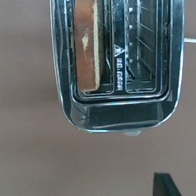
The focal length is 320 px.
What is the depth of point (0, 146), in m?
0.603
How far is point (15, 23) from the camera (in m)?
0.546
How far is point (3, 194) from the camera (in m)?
0.629
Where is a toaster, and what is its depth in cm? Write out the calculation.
Pixel: (115, 26)
Endpoints: (51, 29), (184, 26)
Apparent size = √((184 - 51)² + (29 - 26)²) = 133 px
Physical size ≈ 15.5 cm
Depth = focal length · physical size / apparent size = 320 · 15.5 / 133 = 37.3 cm
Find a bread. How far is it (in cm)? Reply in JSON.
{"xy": [92, 42], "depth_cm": 31.7}
